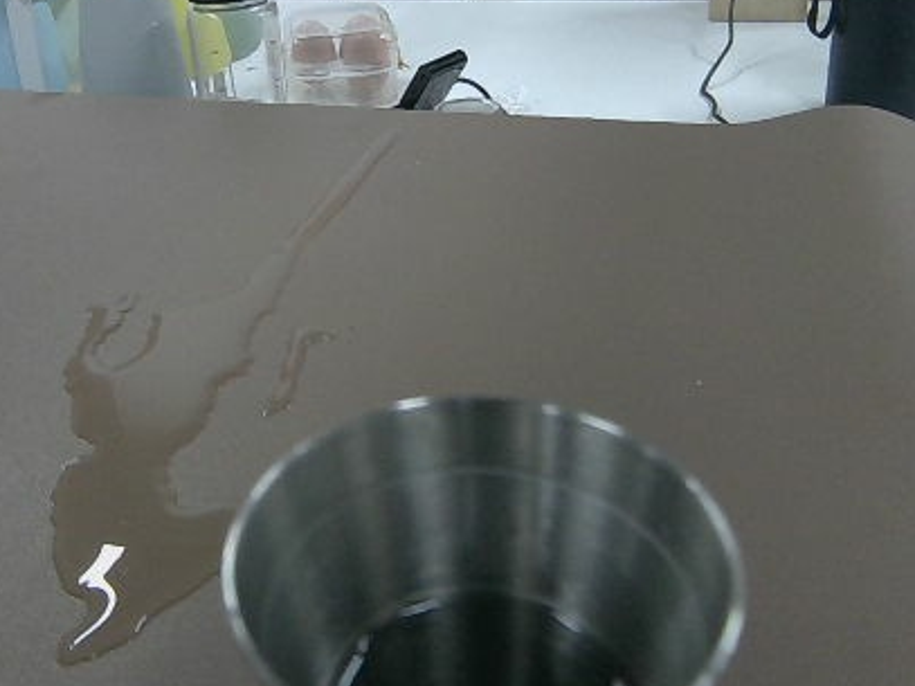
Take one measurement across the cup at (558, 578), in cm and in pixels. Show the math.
True size ≈ 7.8 cm
Edges: (223, 578), (740, 578)
Apparent size = 740 - 223 = 517 px
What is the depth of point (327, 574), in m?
0.177
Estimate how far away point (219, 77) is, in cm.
66.4
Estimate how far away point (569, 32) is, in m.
1.069
